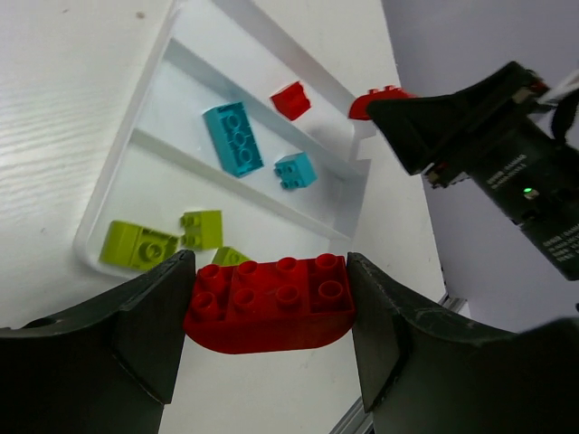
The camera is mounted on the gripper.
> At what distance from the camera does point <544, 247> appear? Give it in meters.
approx. 0.24 meters
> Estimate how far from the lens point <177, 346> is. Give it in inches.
approx. 5 inches
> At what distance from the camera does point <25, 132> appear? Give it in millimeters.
approx. 236 millimeters
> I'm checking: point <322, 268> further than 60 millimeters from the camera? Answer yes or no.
yes
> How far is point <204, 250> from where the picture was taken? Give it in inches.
approx. 13 inches
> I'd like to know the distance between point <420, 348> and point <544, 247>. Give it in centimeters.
approx. 23 centimeters
